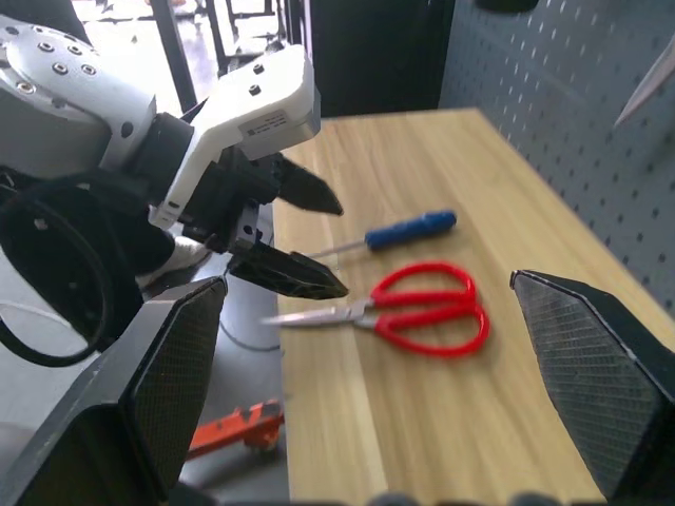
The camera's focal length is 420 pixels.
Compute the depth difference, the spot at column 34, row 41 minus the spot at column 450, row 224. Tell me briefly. -7.6 inches, approximately.
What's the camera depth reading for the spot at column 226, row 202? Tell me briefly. It's roughly 8.4 inches from the lens.
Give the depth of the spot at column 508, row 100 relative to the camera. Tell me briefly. Its depth is about 18.8 inches.
